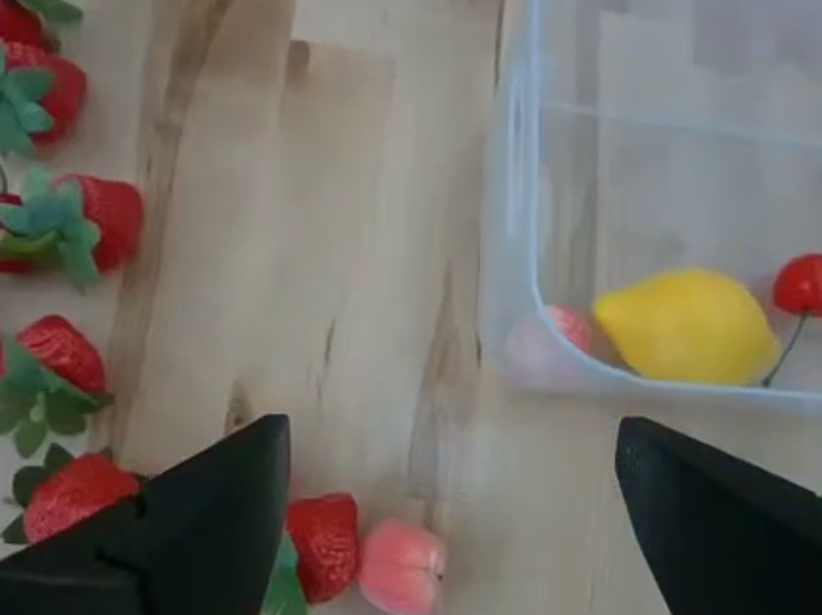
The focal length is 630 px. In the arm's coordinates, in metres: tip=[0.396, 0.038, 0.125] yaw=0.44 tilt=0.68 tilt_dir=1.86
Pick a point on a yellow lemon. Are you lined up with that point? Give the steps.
Yellow lemon: pixel (685, 323)
Spot straight below the gripper: (390, 490)
Gap right in the picture ≈ 0.092 m
Gap up in the picture ≈ 0.050 m
Picture right, in the arm's axes = (cos(yaw), sin(yaw)) = (cos(0.44), sin(0.44)) = (0.905, 0.426)
Picture up, in the arm's axes = (-sin(yaw), cos(yaw)) = (-0.426, 0.905)
Move = gap right × picture right + gap up × picture up = 0.092 × (0.905, 0.426) + 0.050 × (-0.426, 0.905) = (0.062, 0.084) m
Target = tip + move = (0.396, 0.038) + (0.062, 0.084) = (0.458, 0.122) m
Distance to move = √(0.062² + 0.084²) = 0.104 m
Lined up (within 0.02 m)? 0.104 ≥ 0.02, so no
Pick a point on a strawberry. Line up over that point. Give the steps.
Strawberry: pixel (322, 542)
Spot straight below the gripper: (390, 490)
Gap right in the picture ≈ -0.022 m
Gap up in the picture ≈ -0.017 m
Picture right, in the arm's axes = (cos(yaw), sin(yaw)) = (cos(0.44), sin(0.44)) = (0.905, 0.426)
Picture up, in the arm's axes = (-sin(yaw), cos(yaw)) = (-0.426, 0.905)
Move = gap right × picture right + gap up × picture up = -0.022 × (0.905, 0.426) + (-0.017) × (-0.426, 0.905) = (-0.013, -0.025) m
Target = tip + move = (0.396, 0.038) + (-0.013, -0.025) = (0.383, 0.013) m
Distance to move = √((-0.013)² + (-0.025)²) = 0.028 m
Lined up already (within 0.02 m)? 0.028 ≥ 0.02, so no
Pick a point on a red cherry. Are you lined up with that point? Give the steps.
Red cherry: pixel (815, 285)
Spot straight below the gripper: (390, 490)
Gap right in the picture ≈ 0.159 m
Gap up in the picture ≈ 0.074 m
Picture right, in the arm's axes = (cos(yaw), sin(yaw)) = (cos(0.44), sin(0.44)) = (0.905, 0.426)
Picture up, in the arm's axes = (-sin(yaw), cos(yaw)) = (-0.426, 0.905)
Move = gap right × picture right + gap up × picture up = 0.159 × (0.905, 0.426) + 0.074 × (-0.426, 0.905) = (0.112, 0.135) m
Target = tip + move = (0.396, 0.038) + (0.112, 0.135) = (0.508, 0.173) m
Distance to move = √(0.112² + 0.135²) = 0.175 m
Lined up (within 0.02 m)? 0.175 ≥ 0.02, so no
